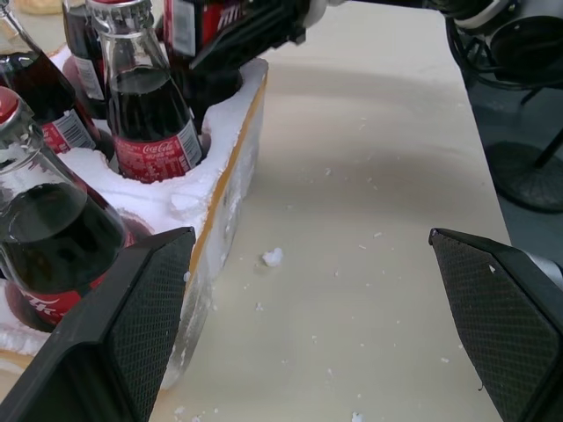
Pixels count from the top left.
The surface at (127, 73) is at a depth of 173 mm.
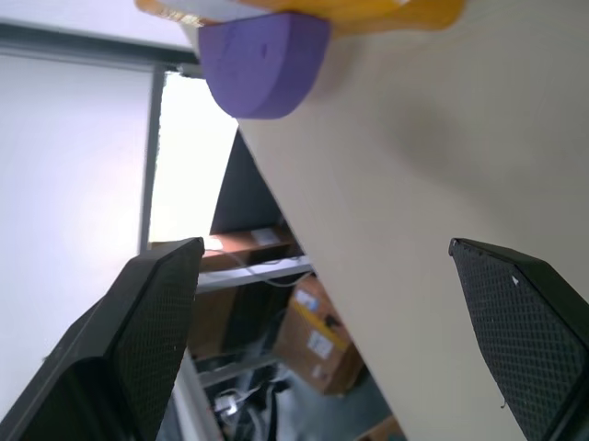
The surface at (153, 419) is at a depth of 69 mm.
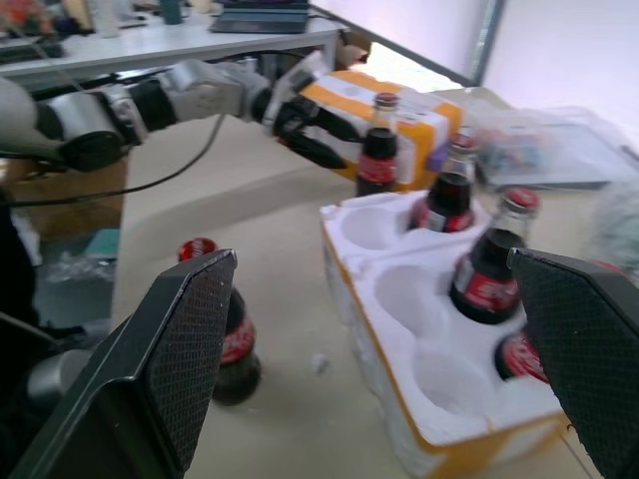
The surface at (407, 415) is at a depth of 267 mm.
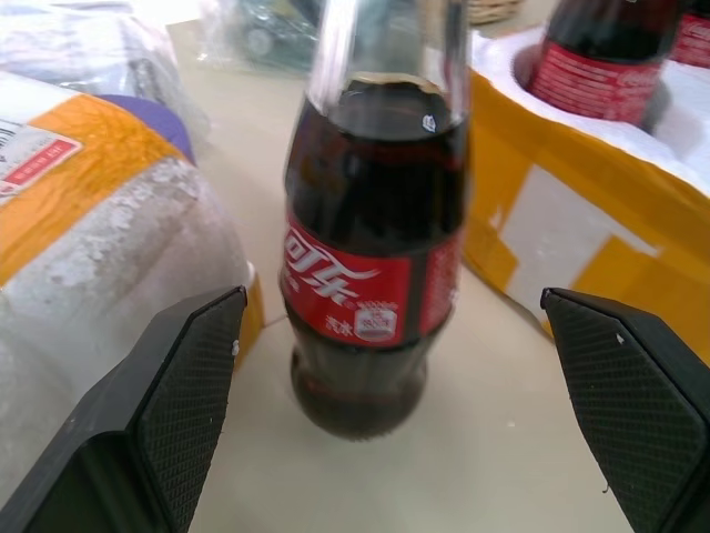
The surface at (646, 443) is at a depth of 67 mm.
